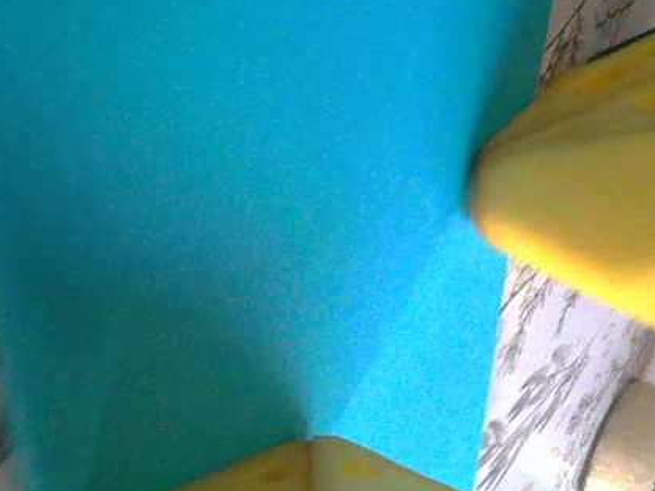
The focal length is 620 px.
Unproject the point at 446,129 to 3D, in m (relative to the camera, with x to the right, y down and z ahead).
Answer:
(0.018, -0.017, 0.093)

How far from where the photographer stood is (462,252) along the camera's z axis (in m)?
0.111

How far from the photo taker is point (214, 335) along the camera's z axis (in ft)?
0.232

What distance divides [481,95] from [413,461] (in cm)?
7.4

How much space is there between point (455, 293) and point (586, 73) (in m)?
0.046

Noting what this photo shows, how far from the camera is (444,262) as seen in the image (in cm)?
10.7

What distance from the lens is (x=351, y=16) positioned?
7.0 centimetres

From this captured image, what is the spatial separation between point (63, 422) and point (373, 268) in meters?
0.048

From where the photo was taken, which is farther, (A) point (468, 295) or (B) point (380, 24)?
(A) point (468, 295)

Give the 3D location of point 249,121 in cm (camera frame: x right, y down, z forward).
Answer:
(-0.8, -1.3, 6.4)

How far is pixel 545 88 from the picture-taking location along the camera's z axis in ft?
0.377

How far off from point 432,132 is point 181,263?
4.5cm

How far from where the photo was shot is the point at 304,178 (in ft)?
0.241

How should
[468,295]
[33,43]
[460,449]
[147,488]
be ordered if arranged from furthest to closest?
[460,449] → [468,295] → [147,488] → [33,43]

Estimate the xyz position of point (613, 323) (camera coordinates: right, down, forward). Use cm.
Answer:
(10.0, 2.7, 21.9)

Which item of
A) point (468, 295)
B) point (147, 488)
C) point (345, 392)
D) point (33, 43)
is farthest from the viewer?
point (468, 295)

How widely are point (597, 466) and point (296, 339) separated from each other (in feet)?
0.765

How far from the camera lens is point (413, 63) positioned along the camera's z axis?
0.082 m

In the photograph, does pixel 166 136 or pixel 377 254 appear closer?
pixel 166 136

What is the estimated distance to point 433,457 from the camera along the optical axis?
5.30 inches

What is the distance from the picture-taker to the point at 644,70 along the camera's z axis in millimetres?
102

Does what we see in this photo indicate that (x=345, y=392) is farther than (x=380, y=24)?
Yes

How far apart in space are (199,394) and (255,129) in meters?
0.032
